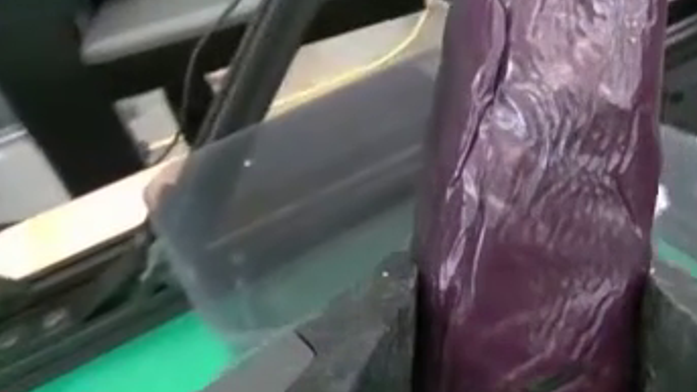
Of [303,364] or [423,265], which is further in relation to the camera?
[423,265]

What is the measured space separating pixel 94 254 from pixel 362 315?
327mm

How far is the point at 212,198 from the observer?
31.9 centimetres

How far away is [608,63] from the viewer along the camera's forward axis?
0.090 m

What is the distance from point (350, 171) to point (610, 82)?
0.258m

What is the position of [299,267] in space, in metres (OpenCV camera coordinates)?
(-0.023, 0.036, 0.345)

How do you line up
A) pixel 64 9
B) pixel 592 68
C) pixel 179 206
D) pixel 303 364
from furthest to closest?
pixel 64 9 → pixel 179 206 → pixel 592 68 → pixel 303 364

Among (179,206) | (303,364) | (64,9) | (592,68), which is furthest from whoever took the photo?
(64,9)

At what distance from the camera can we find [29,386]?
0.338 meters

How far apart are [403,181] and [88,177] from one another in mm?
368

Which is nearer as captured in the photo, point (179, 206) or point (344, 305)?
point (344, 305)

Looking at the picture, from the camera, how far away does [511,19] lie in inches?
3.62

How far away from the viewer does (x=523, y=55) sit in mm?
91

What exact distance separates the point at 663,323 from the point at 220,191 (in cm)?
26.0

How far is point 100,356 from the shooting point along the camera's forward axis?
0.345 m

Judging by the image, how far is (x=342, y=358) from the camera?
2.71 inches

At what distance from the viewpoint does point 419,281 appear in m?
0.094

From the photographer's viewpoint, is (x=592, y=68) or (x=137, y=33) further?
(x=137, y=33)

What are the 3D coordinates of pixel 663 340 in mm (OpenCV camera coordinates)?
(41, 19, 81)

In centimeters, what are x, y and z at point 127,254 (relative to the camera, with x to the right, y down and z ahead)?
(-11.0, 2.9, 36.1)

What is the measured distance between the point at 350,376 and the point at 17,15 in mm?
568

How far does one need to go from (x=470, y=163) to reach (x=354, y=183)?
25.8cm

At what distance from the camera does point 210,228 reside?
1.059 feet
